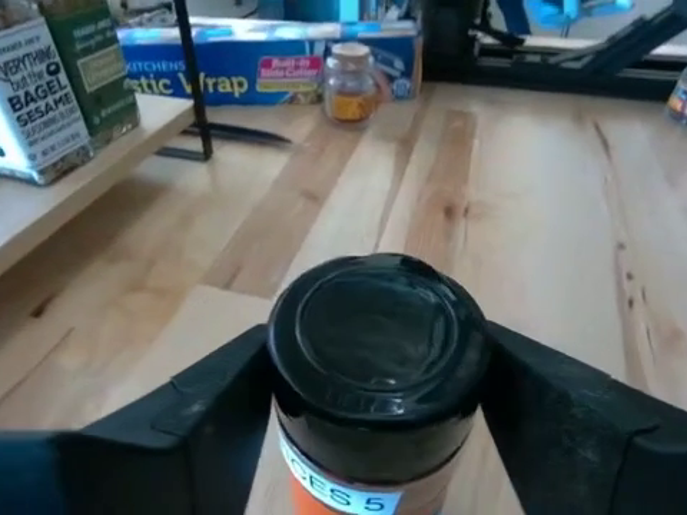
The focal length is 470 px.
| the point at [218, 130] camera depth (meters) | 0.378 |
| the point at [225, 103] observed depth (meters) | 0.425 |
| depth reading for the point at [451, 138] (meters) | 0.375 |
